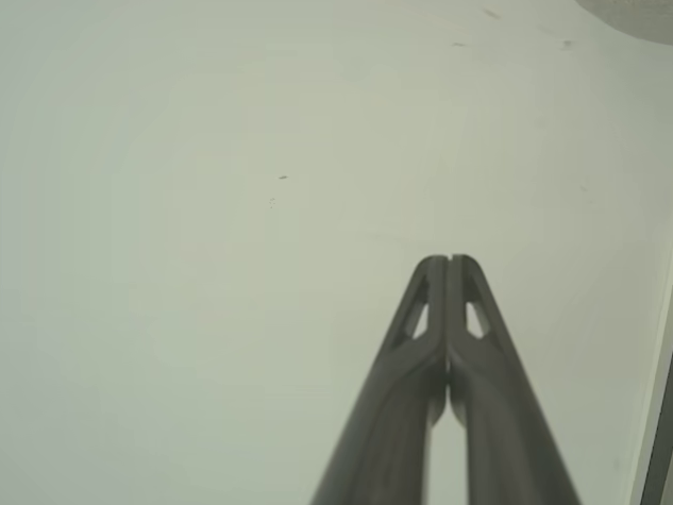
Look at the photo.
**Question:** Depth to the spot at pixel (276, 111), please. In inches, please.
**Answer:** Roughly 24.8 in.

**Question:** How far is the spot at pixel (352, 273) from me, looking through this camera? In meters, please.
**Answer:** It's roughly 0.710 m from the lens.

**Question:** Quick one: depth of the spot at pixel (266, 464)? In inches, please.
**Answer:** I'd say 34.1 in.

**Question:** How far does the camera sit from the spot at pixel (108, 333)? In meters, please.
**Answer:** It's roughly 0.782 m from the lens.

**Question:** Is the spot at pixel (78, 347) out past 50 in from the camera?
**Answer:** nope

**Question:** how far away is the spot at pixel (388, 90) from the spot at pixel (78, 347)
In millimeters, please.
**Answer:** Estimated: 549 mm.

